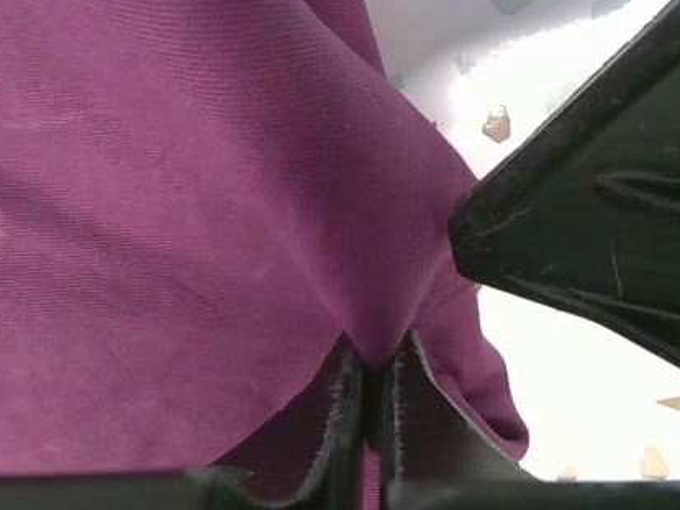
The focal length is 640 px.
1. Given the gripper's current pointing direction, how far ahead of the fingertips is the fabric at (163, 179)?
31 millimetres
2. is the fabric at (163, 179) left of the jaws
yes
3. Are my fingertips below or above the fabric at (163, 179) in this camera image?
below
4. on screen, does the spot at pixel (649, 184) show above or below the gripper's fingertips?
above
